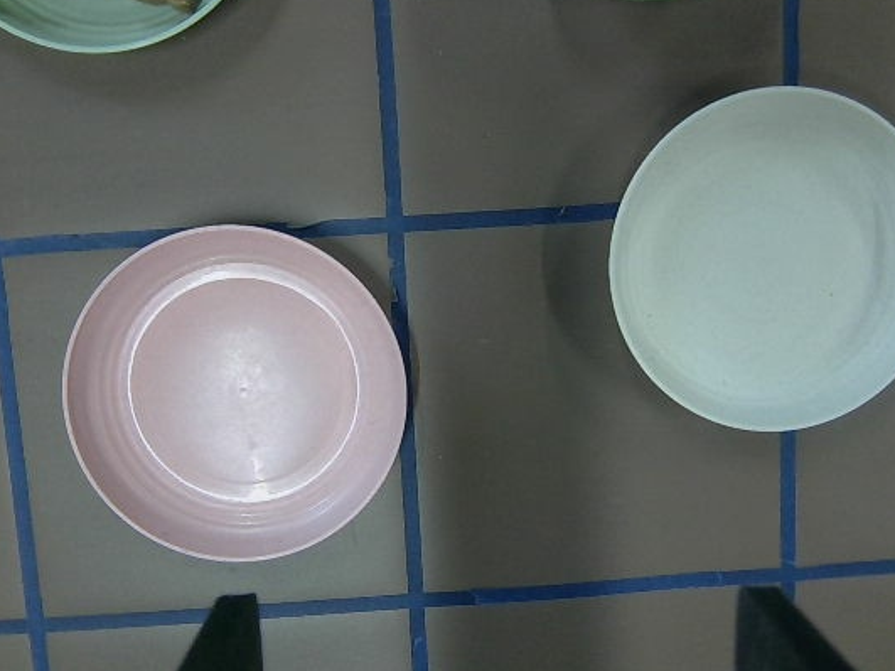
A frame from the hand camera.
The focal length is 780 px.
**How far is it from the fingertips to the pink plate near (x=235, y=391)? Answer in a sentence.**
It measures 36 cm.

